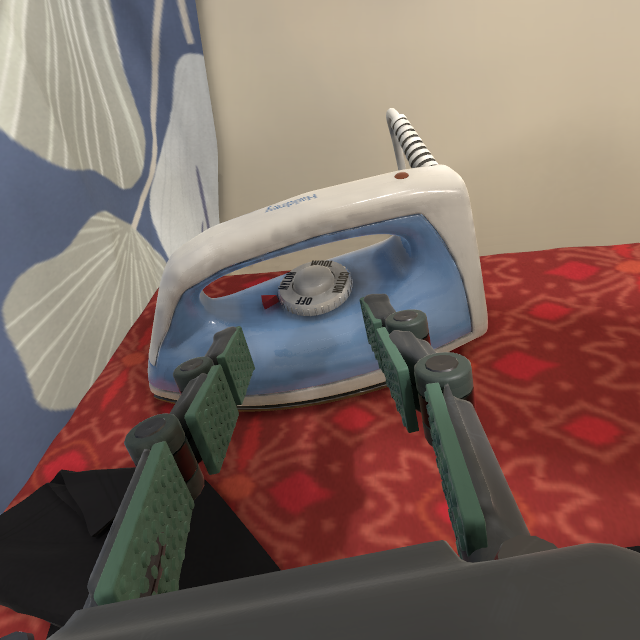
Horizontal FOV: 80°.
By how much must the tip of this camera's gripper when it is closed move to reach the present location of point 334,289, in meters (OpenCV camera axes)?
(0.016, -0.034, 0.077)

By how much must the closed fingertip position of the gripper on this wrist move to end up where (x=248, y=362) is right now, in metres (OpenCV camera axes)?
(-0.028, 0.006, 0.017)

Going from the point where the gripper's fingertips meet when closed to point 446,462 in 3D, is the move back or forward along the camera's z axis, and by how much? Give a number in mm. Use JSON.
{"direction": "back", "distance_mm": 92}

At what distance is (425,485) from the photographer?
21.0 cm

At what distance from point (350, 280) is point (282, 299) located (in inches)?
1.84

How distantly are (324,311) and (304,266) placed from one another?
0.046 m

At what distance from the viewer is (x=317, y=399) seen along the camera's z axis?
0.261m

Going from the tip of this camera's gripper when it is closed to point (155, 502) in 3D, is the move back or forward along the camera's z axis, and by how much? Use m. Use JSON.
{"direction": "back", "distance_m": 0.078}

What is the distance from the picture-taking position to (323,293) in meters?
0.247

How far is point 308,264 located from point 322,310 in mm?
47

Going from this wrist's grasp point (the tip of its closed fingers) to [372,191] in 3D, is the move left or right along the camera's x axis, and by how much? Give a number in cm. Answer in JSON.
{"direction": "right", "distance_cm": 3.6}

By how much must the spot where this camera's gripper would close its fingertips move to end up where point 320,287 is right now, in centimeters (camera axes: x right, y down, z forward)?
(0.7, -3.5, 7.7)

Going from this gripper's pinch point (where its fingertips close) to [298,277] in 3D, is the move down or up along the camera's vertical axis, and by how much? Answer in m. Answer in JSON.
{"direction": "up", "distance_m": 0.043}

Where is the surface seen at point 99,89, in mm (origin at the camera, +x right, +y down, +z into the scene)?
(-241, -252, 418)

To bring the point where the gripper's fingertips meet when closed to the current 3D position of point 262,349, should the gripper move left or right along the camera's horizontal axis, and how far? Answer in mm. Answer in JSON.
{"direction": "left", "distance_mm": 30}

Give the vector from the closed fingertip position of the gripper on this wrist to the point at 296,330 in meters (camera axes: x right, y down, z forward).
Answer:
(-0.008, -0.008, 0.072)

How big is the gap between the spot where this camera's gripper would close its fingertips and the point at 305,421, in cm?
10.0

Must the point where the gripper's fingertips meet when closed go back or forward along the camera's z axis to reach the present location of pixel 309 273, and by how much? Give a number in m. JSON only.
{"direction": "forward", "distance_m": 0.087}

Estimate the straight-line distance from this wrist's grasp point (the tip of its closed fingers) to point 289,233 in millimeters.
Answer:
77

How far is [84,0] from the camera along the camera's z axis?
404 millimetres
